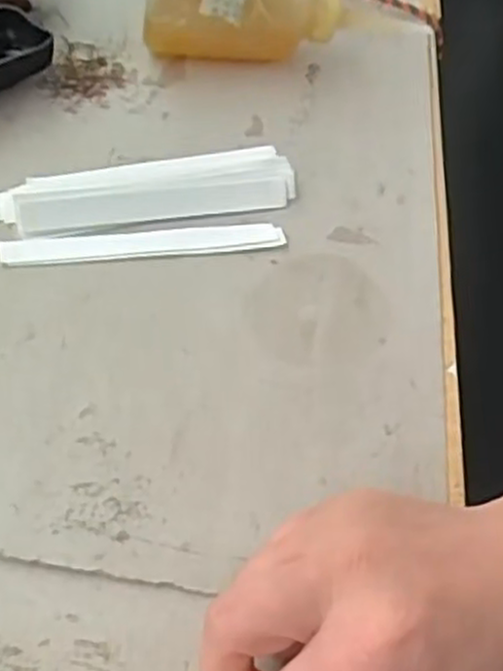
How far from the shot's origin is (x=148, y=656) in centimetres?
26.0

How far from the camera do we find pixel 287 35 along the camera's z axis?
500mm

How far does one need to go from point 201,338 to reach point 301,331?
48mm

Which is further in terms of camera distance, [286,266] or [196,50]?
[196,50]

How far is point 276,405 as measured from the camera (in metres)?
0.340

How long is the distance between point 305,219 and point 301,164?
4.7 cm

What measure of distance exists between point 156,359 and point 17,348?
0.064 meters

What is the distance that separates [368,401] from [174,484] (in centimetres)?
9.8

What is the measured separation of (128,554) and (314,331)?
14.6 centimetres

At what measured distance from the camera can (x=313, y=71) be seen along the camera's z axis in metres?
0.519

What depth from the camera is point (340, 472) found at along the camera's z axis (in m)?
0.324

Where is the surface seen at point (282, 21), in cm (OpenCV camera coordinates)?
(1.7, -18.4, 48.6)

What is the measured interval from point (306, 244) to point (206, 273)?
0.183 feet

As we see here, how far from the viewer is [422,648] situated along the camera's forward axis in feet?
0.721

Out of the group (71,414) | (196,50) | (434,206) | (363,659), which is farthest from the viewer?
(196,50)

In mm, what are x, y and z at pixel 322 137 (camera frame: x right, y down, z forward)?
(40, -115, 477)

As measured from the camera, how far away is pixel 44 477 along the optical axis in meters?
0.300

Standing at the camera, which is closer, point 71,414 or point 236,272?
point 71,414

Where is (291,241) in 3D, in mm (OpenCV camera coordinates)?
(20, -47, 410)

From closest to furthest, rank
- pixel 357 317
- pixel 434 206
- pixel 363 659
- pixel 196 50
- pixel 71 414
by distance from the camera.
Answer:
1. pixel 363 659
2. pixel 71 414
3. pixel 357 317
4. pixel 434 206
5. pixel 196 50

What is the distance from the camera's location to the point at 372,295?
15.40 inches

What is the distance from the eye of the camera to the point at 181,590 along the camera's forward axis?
27.7 centimetres
